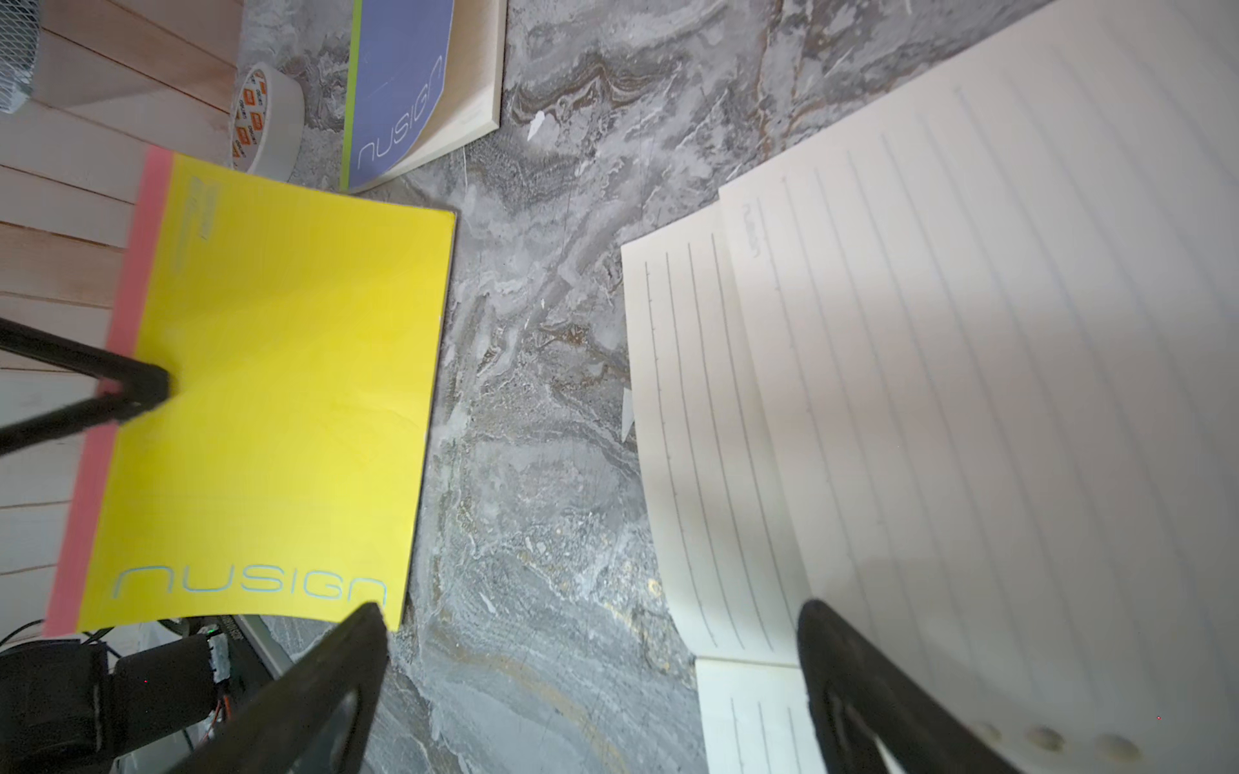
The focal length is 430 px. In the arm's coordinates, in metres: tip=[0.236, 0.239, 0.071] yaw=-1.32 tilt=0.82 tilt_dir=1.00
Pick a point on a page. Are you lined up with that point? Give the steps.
Page: pixel (720, 525)
Spot straight below the gripper: (704, 561)
Error right in the image ≈ 0.005 m
Error up in the image ≈ 0.012 m
Image right, in the arm's axes = (cos(yaw), sin(yaw)) = (cos(-1.32), sin(-1.32)) = (0.248, -0.969)
Image up, in the arm's axes = (-sin(yaw), cos(yaw)) = (0.969, 0.248)
Move = error right · image right + error up · image up = 0.005 · (0.248, -0.969) + 0.012 · (0.969, 0.248) = (0.013, -0.002) m
Goal = tip + move = (0.236, 0.239) + (0.013, -0.002) = (0.249, 0.237) m
Distance to move = √(0.013² + (-0.002)²) = 0.013 m
Lined up (within 0.02 m)? 0.013 < 0.02, so yes
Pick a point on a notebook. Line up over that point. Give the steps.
Notebook: pixel (247, 495)
Spot straight below the gripper: (704, 561)
Error right in the image ≈ -0.206 m
Error up in the image ≈ 0.008 m
Image right, in the arm's axes = (cos(yaw), sin(yaw)) = (cos(-1.32), sin(-1.32)) = (0.248, -0.969)
Image up, in the arm's axes = (-sin(yaw), cos(yaw)) = (0.969, 0.248)
Move = error right · image right + error up · image up = -0.206 · (0.248, -0.969) + 0.008 · (0.969, 0.248) = (-0.043, 0.202) m
Goal = tip + move = (0.236, 0.239) + (-0.043, 0.202) = (0.193, 0.441) m
Distance to move = √((-0.043)² + 0.202²) = 0.207 m
Lined up to begin with (within 0.02 m)? 0.207 ≥ 0.02, so no
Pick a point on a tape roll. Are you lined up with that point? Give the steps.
Tape roll: pixel (268, 106)
Spot straight below the gripper: (704, 561)
Error right in the image ≈ -0.344 m
Error up in the image ≈ 0.277 m
Image right, in the arm's axes = (cos(yaw), sin(yaw)) = (cos(-1.32), sin(-1.32)) = (0.248, -0.969)
Image up, in the arm's axes = (-sin(yaw), cos(yaw)) = (0.969, 0.248)
Move = error right · image right + error up · image up = -0.344 · (0.248, -0.969) + 0.277 · (0.969, 0.248) = (0.183, 0.402) m
Goal = tip + move = (0.236, 0.239) + (0.183, 0.402) = (0.419, 0.641) m
Distance to move = √(0.183² + 0.402²) = 0.442 m
Lined up (within 0.02 m)? 0.442 ≥ 0.02, so no
